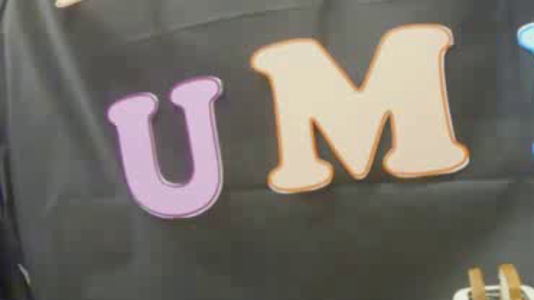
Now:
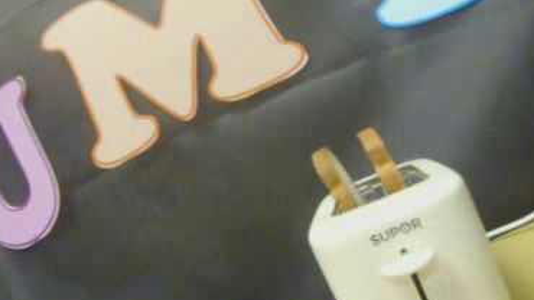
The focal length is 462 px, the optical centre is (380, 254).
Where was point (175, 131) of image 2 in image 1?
[343, 182]
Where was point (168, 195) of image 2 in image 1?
[320, 231]
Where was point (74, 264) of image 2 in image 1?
[206, 247]
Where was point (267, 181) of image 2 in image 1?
[400, 243]
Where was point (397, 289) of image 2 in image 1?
out of view
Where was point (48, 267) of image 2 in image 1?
[179, 240]
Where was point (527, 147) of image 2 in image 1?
out of view
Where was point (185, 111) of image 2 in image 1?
[359, 171]
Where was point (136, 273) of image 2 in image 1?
[266, 280]
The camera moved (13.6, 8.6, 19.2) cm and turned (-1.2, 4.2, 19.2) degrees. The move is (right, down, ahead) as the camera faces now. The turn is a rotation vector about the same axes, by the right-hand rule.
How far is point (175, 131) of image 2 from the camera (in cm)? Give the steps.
In image 1: (343, 182)
Lens distortion: too large to triangulate
Depth ≈ 61.8 cm
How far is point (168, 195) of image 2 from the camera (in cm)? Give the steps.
In image 1: (320, 231)
Lens distortion: too large to triangulate
Depth ≈ 64.0 cm
